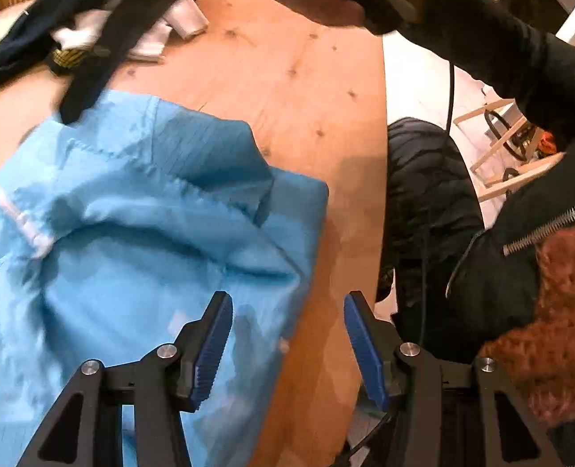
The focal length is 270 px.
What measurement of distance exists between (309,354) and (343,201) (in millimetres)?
137

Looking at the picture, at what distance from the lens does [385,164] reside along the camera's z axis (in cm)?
27.9

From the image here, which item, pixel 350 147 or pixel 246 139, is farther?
pixel 350 147

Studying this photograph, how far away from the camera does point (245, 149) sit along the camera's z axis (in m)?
0.172

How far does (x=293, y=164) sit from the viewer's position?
0.249m

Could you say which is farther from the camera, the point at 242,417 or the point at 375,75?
the point at 375,75

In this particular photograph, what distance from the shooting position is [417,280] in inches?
11.94

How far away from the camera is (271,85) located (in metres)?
0.289

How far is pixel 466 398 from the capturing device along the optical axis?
6.2cm

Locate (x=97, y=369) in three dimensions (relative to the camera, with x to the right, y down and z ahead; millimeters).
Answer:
(-60, 43, 63)

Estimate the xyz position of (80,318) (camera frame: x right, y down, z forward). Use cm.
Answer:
(-11.7, 4.9, 11.6)

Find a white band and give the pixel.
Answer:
(22,222)

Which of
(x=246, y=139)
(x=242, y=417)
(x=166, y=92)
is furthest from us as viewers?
(x=166, y=92)

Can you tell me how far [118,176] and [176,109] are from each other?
0.208 ft

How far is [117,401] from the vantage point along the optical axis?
0.210 ft

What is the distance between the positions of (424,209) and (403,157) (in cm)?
6.5

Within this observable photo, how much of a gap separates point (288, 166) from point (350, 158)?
70 millimetres

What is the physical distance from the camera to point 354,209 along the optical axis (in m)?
0.246
